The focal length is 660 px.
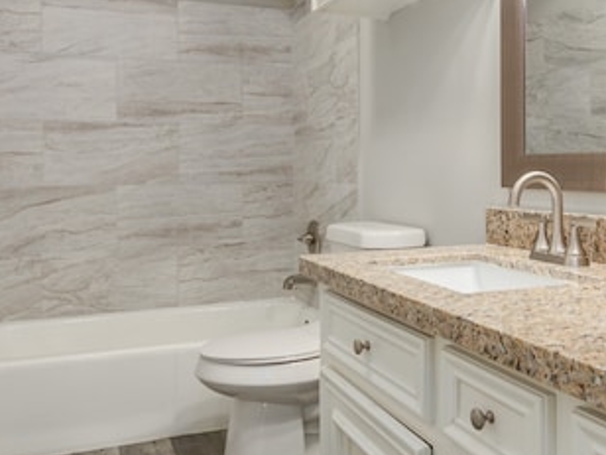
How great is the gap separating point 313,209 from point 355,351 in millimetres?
1972

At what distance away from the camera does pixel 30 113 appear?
126 inches

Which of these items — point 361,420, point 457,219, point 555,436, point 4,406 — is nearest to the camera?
point 555,436

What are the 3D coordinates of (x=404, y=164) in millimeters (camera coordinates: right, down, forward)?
(365, -227, 2310)

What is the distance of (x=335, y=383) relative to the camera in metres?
1.48

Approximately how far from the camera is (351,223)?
2.65 m

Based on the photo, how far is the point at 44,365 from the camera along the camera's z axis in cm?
254

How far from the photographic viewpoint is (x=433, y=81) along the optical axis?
2086mm

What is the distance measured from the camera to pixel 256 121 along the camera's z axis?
357 centimetres

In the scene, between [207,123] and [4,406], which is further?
[207,123]

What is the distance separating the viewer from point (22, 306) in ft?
10.7

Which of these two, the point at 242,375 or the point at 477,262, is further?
the point at 242,375

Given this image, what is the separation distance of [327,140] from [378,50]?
0.70m

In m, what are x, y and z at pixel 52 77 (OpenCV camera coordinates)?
(-1.21, -0.73, 3.22)

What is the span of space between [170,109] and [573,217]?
2.44 metres

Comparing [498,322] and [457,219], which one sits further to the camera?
[457,219]

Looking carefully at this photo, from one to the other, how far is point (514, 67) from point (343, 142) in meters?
1.26

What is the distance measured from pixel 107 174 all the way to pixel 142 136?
0.85ft

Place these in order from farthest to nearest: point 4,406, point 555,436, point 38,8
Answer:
point 38,8, point 4,406, point 555,436

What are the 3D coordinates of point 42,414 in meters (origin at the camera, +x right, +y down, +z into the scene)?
(-0.96, 0.69, 2.54)

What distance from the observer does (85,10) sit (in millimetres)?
3248

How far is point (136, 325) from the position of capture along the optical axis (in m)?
3.28

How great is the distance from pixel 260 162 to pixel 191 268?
0.68m
